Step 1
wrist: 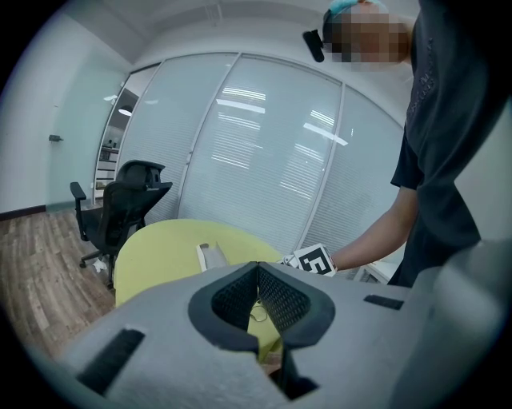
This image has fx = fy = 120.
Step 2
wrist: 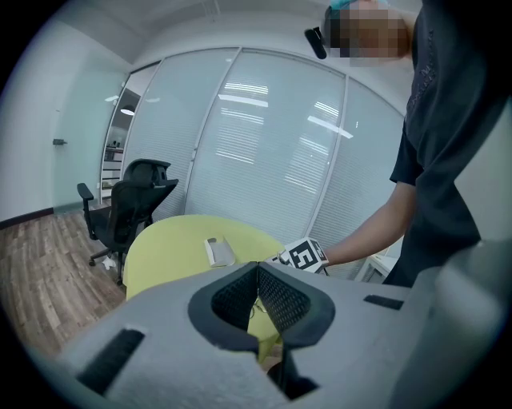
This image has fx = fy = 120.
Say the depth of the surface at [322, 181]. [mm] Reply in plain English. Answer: Approximately 880 mm.
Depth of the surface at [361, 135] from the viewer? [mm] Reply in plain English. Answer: I'd say 775 mm.
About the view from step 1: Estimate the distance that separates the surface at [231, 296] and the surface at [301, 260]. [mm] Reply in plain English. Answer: 210 mm
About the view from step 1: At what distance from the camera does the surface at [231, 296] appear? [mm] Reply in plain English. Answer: The camera is 66 mm from the surface at [231, 296].
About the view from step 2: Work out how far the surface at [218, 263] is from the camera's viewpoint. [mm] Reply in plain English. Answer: It's roughly 422 mm from the lens.
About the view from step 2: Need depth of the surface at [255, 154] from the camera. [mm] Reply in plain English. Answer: I'd say 891 mm.
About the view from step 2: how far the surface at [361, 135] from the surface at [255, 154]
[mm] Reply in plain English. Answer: It's about 952 mm.
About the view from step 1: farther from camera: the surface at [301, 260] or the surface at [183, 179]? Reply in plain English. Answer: The surface at [183, 179], by depth.
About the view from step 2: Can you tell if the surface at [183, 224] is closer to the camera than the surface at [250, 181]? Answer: yes
